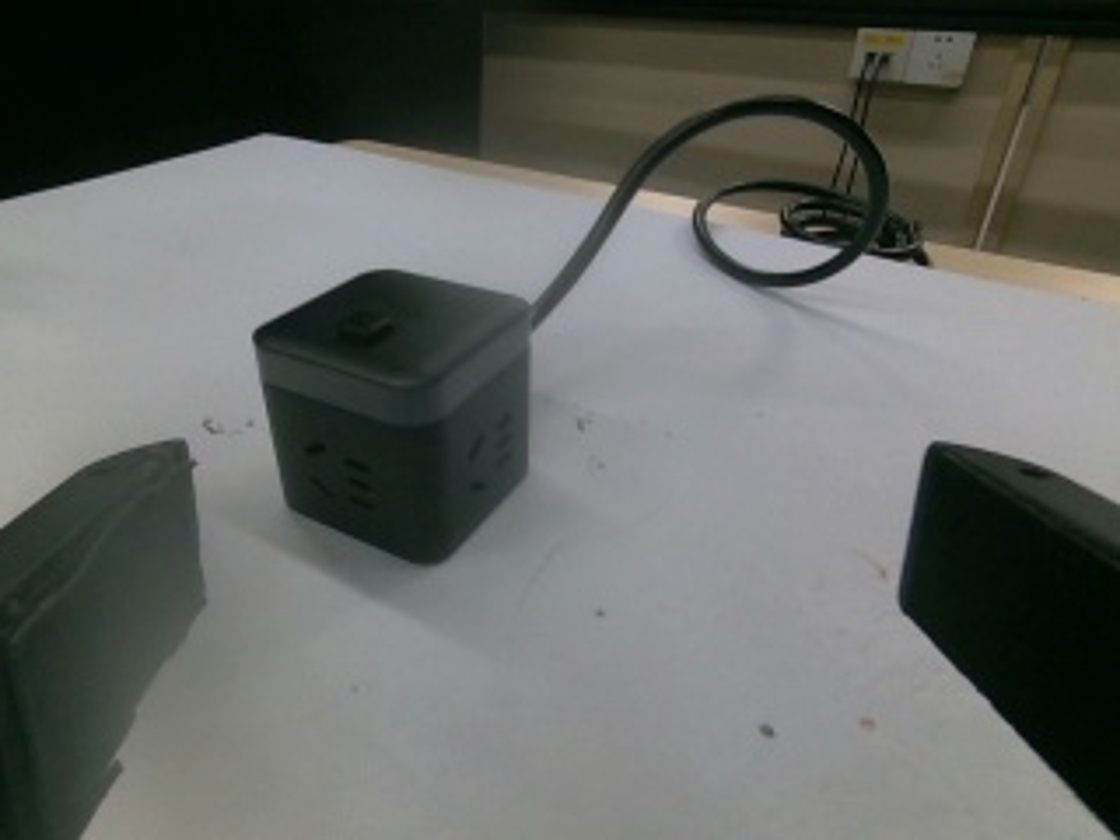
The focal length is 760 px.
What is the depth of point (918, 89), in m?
1.238
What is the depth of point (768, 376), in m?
0.288
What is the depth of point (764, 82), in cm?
134.4
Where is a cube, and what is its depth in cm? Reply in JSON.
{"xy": [397, 411], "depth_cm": 18.1}
